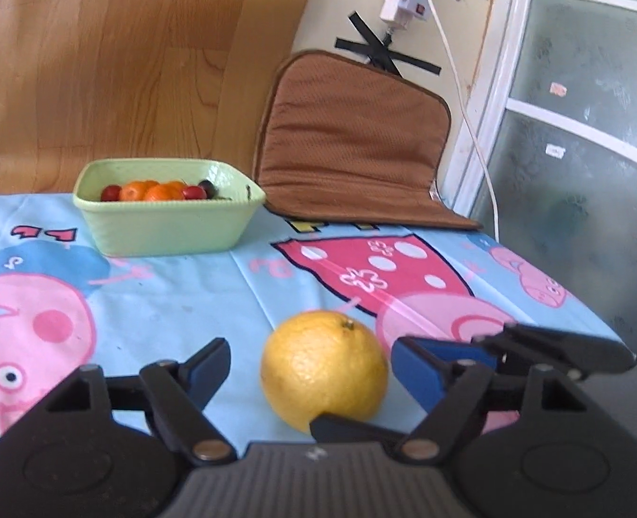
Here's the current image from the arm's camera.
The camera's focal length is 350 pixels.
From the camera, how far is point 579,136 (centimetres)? That's 40.4 cm.
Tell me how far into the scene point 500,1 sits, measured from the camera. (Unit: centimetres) Estimated at 45.0 cm.
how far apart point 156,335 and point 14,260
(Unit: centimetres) Around 14.0 cm, point to point.
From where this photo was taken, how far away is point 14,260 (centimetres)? 18.9 cm.
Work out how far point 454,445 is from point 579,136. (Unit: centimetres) roughly 54.7 cm
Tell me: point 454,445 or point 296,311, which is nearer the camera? Point 454,445 is closer to the camera.
